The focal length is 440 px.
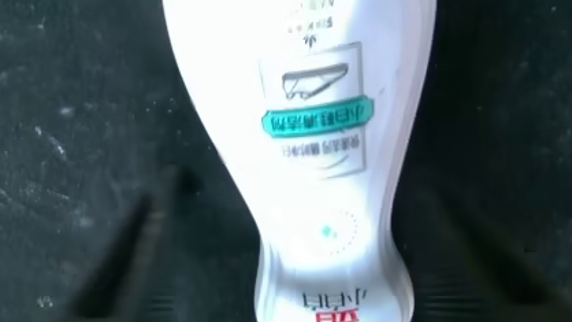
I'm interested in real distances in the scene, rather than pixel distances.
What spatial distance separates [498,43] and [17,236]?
0.143 m

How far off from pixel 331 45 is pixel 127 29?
5.5cm

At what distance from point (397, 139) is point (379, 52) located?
0.018m

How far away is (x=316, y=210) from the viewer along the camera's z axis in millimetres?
87

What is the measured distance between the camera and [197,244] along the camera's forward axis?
13.3 cm

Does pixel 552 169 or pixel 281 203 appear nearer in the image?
pixel 281 203

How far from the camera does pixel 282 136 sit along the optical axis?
0.079m

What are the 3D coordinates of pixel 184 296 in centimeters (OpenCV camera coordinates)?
(-3.4, 4.5, 14.3)

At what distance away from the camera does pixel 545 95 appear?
119mm

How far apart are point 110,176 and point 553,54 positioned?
0.387ft

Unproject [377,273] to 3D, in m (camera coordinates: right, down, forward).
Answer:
(0.020, 0.025, 0.098)

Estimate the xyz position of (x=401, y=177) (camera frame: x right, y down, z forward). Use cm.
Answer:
(3.2, 0.5, 12.8)

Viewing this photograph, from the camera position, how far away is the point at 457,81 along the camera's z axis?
116 millimetres

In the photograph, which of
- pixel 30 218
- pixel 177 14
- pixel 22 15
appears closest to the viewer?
pixel 177 14

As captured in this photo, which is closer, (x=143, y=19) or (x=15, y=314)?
(x=143, y=19)

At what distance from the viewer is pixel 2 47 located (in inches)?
3.99

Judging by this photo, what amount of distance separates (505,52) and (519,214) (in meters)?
0.052

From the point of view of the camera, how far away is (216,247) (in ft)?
0.440

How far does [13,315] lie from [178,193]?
0.261 ft

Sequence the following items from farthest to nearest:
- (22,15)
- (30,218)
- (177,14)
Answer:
(30,218), (22,15), (177,14)

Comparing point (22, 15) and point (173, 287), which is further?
point (173, 287)

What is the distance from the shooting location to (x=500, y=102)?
0.119m

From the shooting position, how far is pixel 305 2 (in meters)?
0.069
